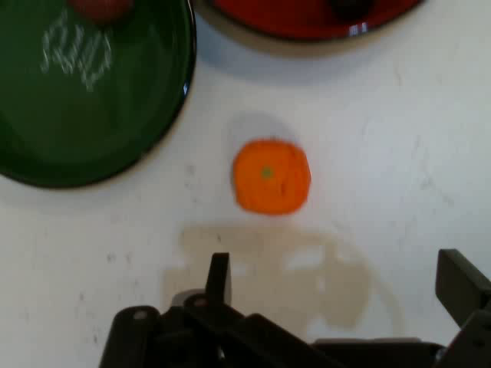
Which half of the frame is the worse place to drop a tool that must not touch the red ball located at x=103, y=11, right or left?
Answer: left
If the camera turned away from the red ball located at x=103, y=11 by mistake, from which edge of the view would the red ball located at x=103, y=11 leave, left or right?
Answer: left
